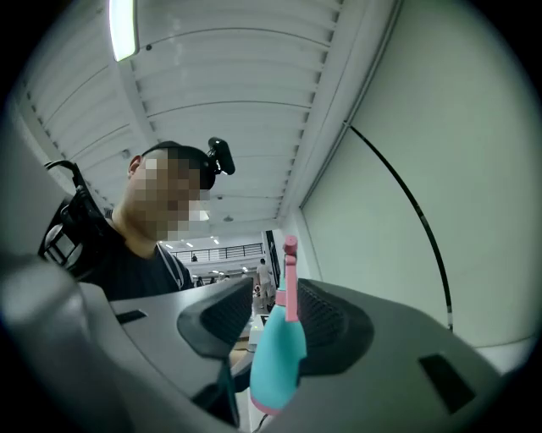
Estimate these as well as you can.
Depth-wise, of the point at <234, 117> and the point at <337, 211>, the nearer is the point at <234, 117>.
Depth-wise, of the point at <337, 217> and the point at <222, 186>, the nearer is the point at <337, 217>.
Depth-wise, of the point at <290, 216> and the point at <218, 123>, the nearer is the point at <218, 123>.
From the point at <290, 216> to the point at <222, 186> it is 1.5 m.
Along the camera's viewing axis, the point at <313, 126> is 1.3 m out.
